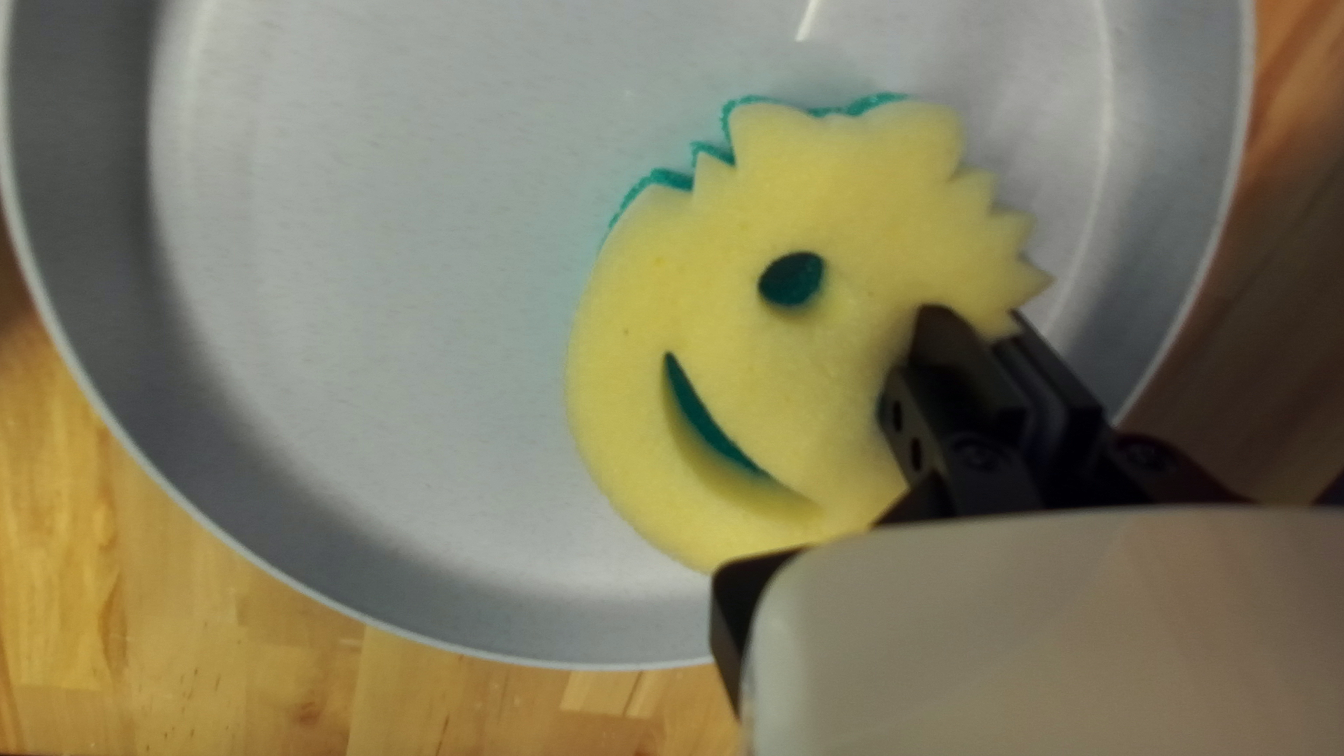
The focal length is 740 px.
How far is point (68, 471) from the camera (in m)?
0.20
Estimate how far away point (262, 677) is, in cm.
24.9
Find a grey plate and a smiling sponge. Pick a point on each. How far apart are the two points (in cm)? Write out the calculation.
Grey plate: pixel (319, 177), depth: about 16.2 cm
Smiling sponge: pixel (772, 381), depth: about 14.9 cm
Offset across the image: about 10.7 cm
Depth offset = 16.2 - 14.9 = 1.3 cm
Straight-line distance = sqrt(offset across the image^2 + depth offset^2) = sqrt(10.7^2 + 1.3^2) = 10.8 cm
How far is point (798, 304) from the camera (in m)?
0.15
